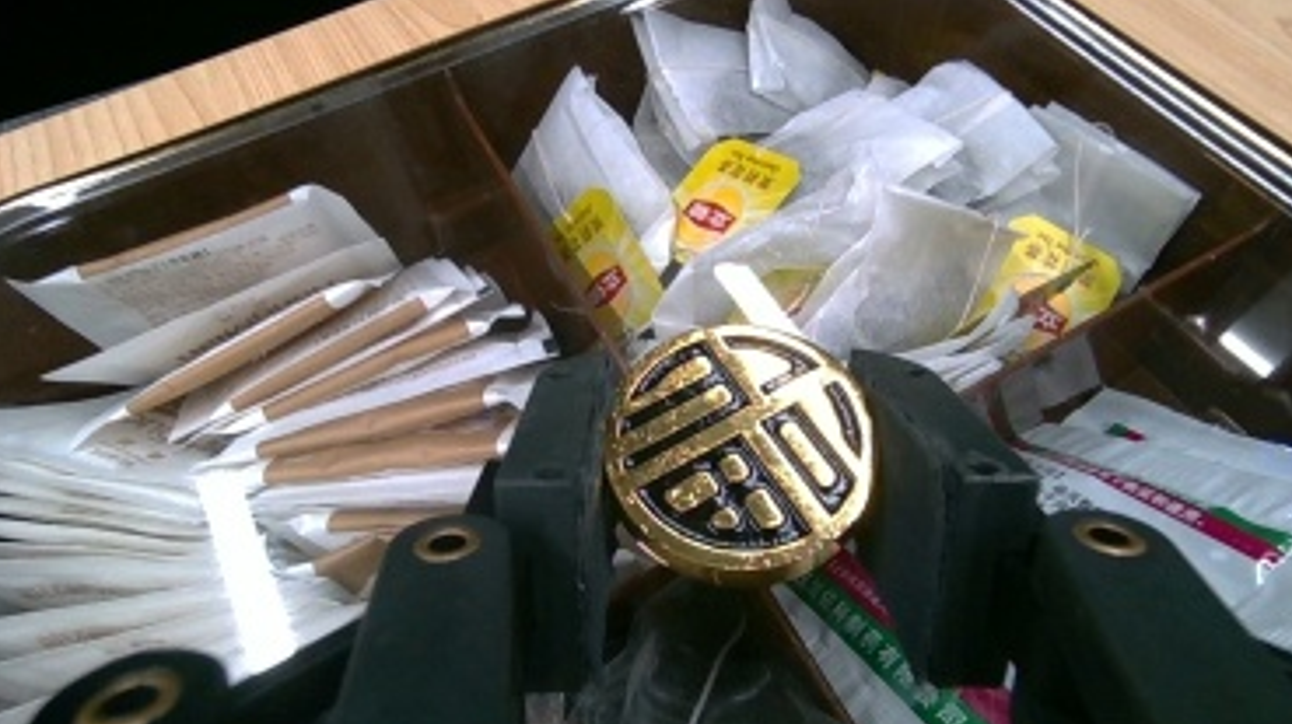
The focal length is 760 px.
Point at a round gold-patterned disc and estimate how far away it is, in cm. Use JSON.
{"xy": [754, 505], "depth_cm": 8.0}
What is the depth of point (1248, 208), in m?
0.15
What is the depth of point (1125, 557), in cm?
6.3
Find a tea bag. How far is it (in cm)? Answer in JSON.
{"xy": [709, 103], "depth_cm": 18.1}
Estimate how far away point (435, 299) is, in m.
0.17
